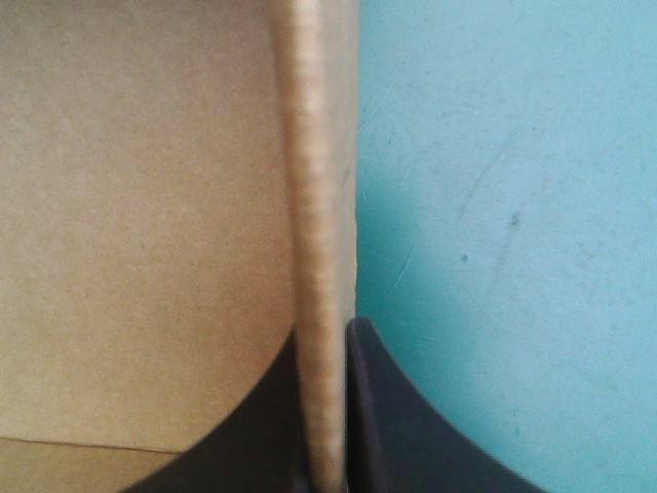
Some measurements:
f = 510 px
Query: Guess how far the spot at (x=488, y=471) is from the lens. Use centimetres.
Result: The camera is 6.4 centimetres from the spot at (x=488, y=471).
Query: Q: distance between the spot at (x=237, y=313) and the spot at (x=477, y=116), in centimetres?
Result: I get 22.0 centimetres.
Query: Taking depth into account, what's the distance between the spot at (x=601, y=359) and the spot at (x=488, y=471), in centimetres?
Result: About 27.2 centimetres, straight-line.
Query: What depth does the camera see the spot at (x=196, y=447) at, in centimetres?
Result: Close to 6.9 centimetres.
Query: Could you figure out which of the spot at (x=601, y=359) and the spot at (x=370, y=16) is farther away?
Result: I'd go with the spot at (x=370, y=16).
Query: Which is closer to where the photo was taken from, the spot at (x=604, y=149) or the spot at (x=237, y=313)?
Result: Closer: the spot at (x=237, y=313)
